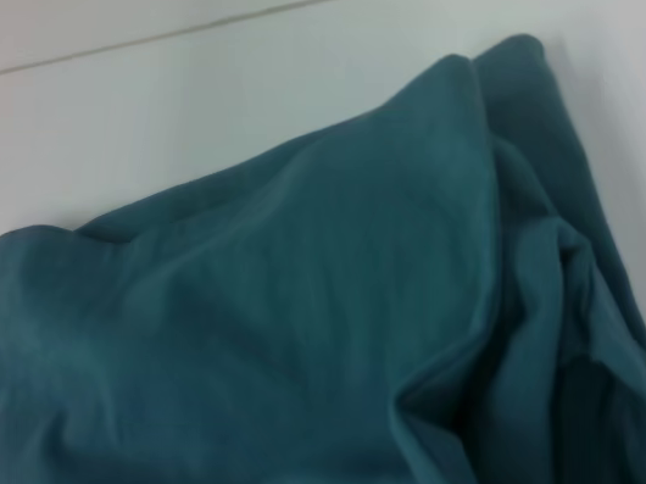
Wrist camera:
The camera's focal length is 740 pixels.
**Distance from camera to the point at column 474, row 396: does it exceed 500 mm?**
no

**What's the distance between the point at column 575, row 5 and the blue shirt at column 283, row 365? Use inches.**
Somewhere around 6.8 in.

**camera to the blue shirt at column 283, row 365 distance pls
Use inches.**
Looks like 10.7 in.

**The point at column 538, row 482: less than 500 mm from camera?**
yes

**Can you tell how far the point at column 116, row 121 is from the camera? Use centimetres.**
Somewhere near 36.4 cm.

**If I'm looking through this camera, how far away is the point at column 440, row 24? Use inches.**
Maybe 11.8 in.

